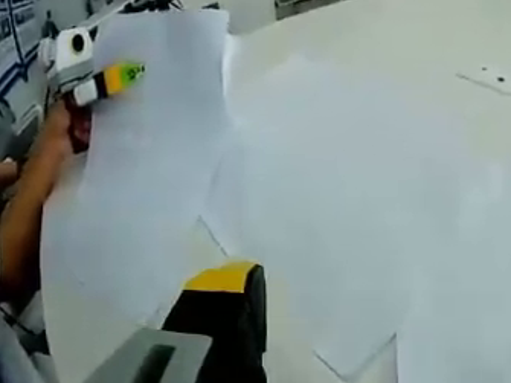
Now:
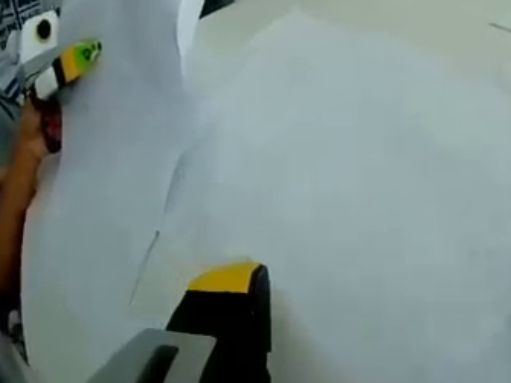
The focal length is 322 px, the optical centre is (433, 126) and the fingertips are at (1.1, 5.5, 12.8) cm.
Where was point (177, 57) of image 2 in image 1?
[220, 90]
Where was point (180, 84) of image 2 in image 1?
[220, 113]
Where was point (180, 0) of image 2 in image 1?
[225, 46]
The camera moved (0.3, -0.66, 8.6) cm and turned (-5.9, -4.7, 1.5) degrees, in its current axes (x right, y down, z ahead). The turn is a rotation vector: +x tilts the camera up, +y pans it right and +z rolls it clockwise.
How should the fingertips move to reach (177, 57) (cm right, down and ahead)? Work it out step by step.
Same point in image 1: (220, 90)
Lens distortion: too large to triangulate
Depth by eye ≈ 15.9 cm
Right of the camera ≈ -16.9 cm
Down from the camera ≈ -4.6 cm
From the fingertips = (right, down, depth) - fingertips = (-16.9, -4.6, 15.9) - (1.1, 5.5, 12.8) = (-18.0, -10.1, 3.1) cm
Between the fingers? no
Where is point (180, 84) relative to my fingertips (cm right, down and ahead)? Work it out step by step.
Same point in image 1: (220, 113)
Lens distortion: too large to triangulate
Depth by eye ≈ 16.7 cm
Right of the camera ≈ -17.1 cm
Down from the camera ≈ -2.8 cm
From the fingertips = (right, down, depth) - fingertips = (-17.1, -2.8, 16.7) - (1.1, 5.5, 12.8) = (-18.2, -8.3, 3.9) cm
Between the fingers? no
